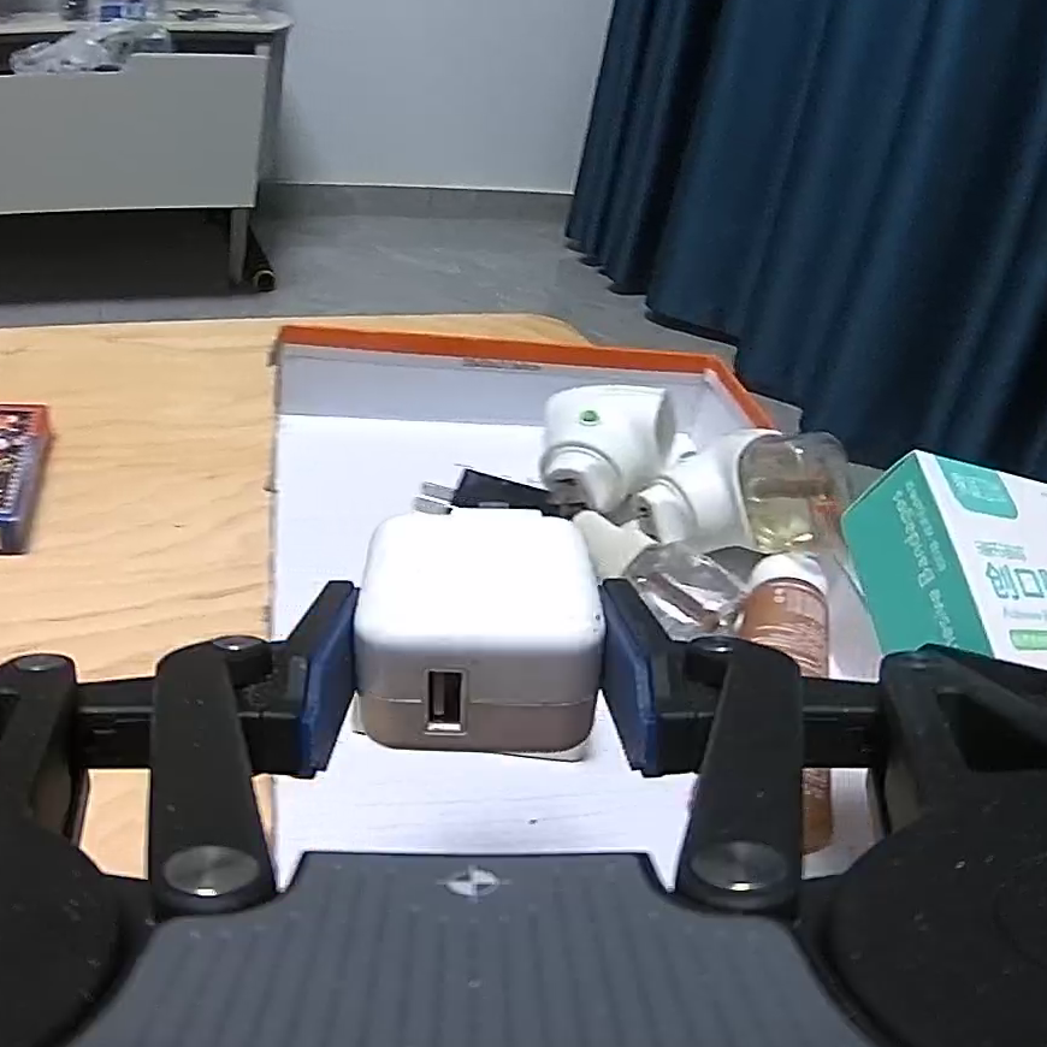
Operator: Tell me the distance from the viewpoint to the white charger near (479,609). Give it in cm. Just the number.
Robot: 13.5
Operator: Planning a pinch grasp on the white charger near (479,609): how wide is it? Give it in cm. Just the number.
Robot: 3.7
